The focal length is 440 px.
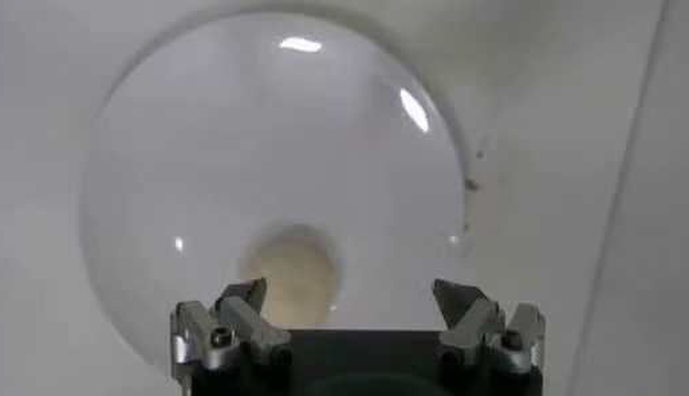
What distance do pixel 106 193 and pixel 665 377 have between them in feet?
1.76

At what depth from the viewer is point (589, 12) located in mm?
411

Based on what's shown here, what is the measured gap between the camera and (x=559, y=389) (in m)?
0.44

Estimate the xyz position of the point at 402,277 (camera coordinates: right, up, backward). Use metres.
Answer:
(0.052, -0.071, -0.398)

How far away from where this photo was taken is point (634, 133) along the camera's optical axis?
1.409 ft

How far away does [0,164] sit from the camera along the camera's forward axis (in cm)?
33.5

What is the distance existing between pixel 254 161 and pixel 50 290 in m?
0.19

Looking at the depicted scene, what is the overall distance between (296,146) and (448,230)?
0.507 feet

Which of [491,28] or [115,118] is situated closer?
[115,118]

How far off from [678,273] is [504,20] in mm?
289

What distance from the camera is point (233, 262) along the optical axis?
0.37 metres

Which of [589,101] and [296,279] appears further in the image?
[589,101]

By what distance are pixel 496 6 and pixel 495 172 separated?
15.1cm

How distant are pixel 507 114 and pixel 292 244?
0.23m

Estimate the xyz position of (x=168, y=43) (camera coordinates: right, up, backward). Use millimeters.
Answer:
(-140, 122, -338)

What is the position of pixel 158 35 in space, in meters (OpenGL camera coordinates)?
(-0.152, 0.133, -0.349)

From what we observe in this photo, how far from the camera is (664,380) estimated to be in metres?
0.44

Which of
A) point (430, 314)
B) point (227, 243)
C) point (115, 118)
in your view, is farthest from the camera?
point (430, 314)

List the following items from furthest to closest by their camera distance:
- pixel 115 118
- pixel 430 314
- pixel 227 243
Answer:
pixel 430 314 → pixel 227 243 → pixel 115 118

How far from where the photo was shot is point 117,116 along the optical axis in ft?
1.09

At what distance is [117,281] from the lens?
1.129ft

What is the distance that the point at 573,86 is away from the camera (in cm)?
41.5
